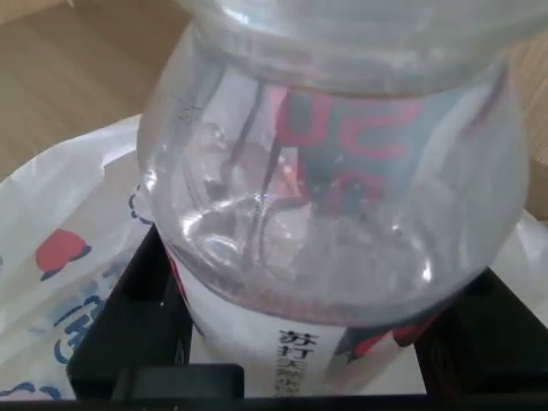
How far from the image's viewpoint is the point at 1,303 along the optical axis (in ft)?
0.625

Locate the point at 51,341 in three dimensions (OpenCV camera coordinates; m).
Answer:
(-0.124, 0.076, 0.201)

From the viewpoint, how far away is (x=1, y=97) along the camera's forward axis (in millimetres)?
351

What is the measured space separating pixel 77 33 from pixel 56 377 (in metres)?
0.392

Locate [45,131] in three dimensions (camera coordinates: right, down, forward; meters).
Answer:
(-0.206, -0.066, 0.325)

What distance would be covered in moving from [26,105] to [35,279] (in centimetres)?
22.8

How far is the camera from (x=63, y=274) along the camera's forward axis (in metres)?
0.204

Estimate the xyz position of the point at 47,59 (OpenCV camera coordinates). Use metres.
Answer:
(-0.246, -0.158, 0.392)

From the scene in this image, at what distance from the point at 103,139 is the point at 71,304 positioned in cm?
9.6

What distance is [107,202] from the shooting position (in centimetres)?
20.4

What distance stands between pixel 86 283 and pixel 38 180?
6.4 centimetres

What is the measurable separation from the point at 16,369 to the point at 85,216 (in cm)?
8.9

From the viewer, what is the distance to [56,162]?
208mm

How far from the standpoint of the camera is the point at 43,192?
0.203 meters

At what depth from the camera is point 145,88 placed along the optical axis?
37.0 centimetres

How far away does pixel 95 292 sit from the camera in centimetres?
21.3

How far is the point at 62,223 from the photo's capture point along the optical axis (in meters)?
0.200

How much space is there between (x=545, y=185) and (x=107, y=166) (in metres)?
0.321
